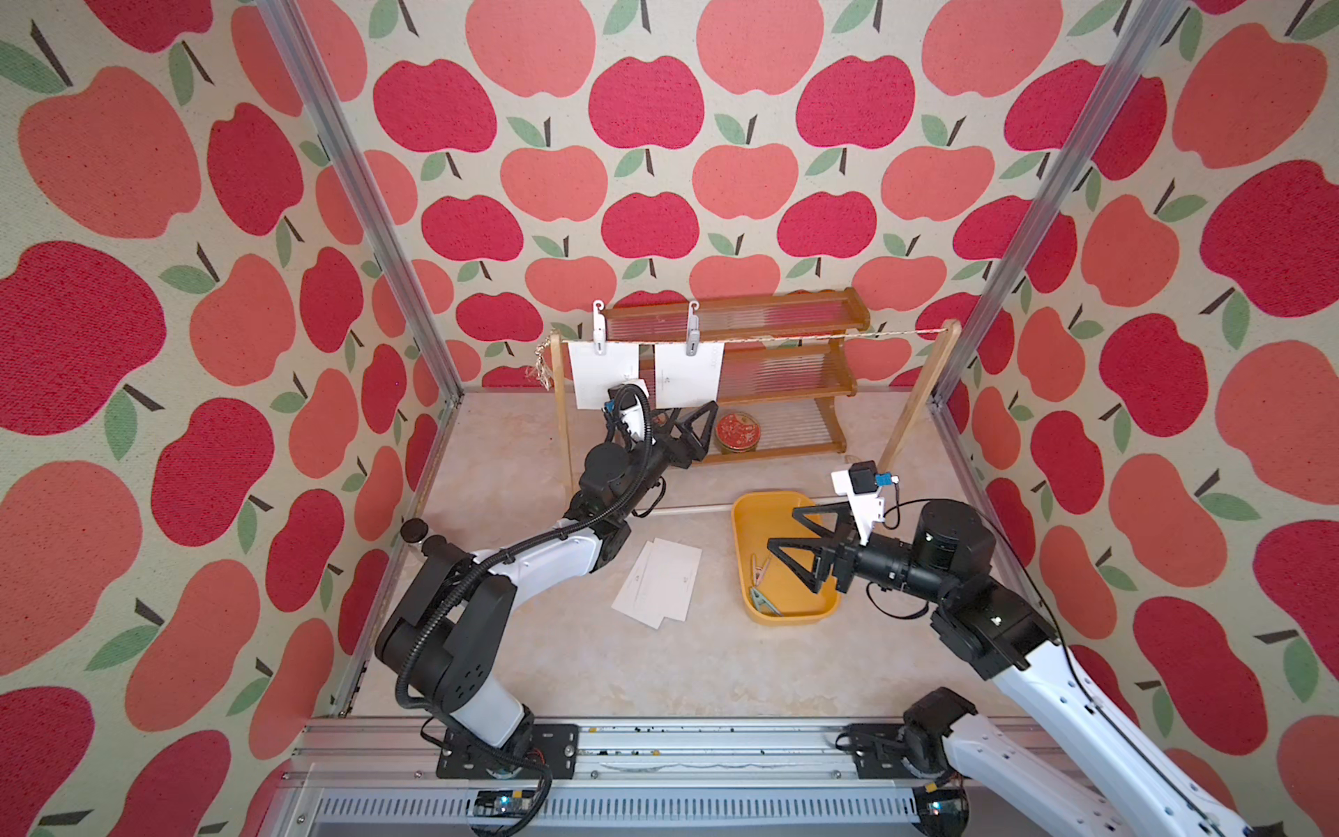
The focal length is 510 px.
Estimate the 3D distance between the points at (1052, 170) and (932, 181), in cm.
19.2
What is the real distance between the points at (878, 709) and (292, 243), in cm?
112.5
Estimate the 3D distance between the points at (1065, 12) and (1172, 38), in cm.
14.1
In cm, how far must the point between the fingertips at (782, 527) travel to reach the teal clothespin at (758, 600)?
27.5
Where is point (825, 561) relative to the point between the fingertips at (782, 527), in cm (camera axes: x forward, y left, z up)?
-9.5, -2.7, -2.1
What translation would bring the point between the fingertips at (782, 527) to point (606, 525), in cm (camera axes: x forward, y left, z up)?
0.9, 23.3, 0.1
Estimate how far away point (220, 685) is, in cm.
63.4
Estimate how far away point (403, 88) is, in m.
0.792
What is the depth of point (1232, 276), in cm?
61.4
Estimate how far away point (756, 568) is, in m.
0.932
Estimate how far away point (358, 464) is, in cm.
90.1
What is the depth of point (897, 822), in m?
0.708
